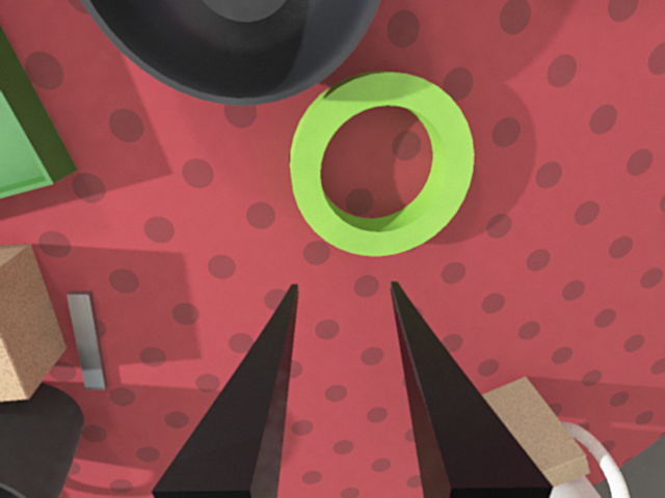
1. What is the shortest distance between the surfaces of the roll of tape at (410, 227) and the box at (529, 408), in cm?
17.9 centimeters
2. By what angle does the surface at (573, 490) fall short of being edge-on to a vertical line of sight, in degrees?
1°
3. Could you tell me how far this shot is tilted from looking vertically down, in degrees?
26°
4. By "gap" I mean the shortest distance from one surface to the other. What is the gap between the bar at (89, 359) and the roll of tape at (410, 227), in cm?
15.4 centimeters
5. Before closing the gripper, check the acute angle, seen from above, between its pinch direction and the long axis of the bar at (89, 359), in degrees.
82°
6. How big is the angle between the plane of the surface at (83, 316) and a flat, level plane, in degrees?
0°
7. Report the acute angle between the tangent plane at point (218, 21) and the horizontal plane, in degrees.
30°
